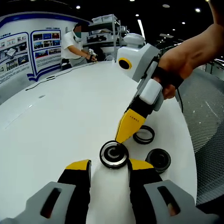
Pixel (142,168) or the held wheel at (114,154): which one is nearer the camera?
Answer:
Pixel (142,168)
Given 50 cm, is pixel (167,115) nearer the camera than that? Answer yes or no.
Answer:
Yes
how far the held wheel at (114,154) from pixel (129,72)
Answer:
15.0 cm
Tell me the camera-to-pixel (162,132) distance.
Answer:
19.7 cm
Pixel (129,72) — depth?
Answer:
18.1 cm
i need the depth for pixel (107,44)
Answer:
229.5 cm
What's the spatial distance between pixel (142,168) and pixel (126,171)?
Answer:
6.5 cm
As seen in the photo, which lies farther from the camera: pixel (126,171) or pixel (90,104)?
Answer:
Pixel (90,104)
